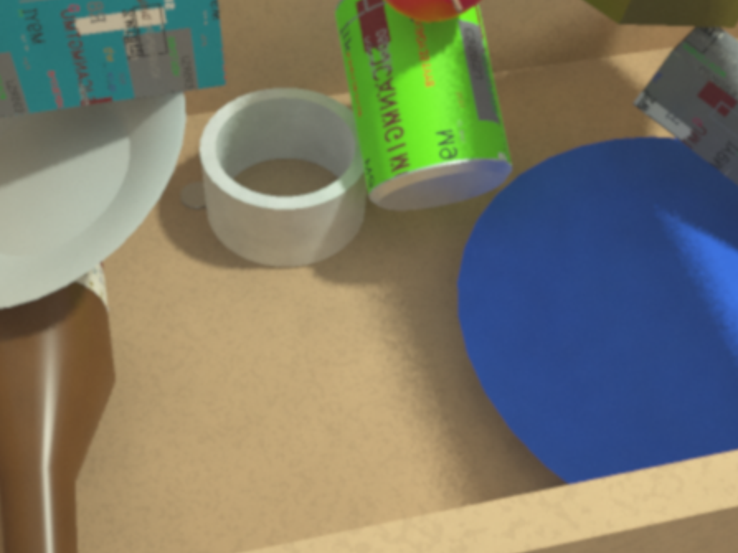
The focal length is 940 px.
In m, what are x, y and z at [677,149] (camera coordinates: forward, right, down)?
(0.573, 0.183, -0.075)

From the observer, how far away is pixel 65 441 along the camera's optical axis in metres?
0.39

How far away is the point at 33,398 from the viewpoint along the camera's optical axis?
15.32 inches

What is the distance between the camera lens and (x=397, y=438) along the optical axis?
462 millimetres

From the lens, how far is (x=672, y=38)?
2.140 ft

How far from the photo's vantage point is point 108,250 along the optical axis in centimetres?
38.0

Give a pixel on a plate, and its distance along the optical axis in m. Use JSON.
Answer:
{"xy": [28, 197], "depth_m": 0.427}

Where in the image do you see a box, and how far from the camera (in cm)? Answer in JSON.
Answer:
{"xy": [32, 9], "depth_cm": 36.3}

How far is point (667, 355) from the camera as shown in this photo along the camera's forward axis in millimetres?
498

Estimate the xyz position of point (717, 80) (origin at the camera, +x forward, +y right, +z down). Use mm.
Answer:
(493, 177, -100)

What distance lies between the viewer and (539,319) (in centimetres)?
50.3

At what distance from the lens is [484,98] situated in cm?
46.8

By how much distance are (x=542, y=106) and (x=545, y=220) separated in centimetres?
10.9
